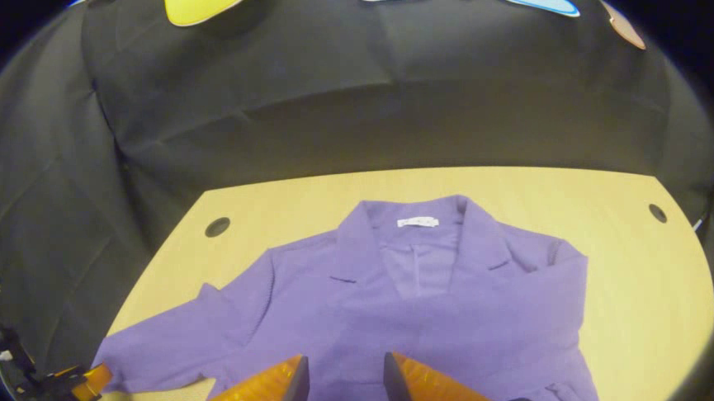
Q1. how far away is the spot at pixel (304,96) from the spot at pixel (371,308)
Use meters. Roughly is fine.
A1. 0.39

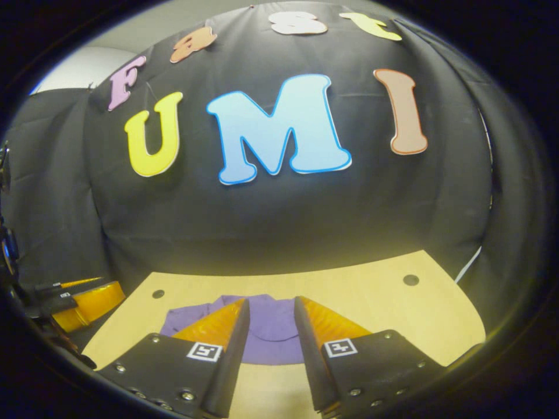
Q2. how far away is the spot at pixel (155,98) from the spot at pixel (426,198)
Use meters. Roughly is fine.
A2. 1.01

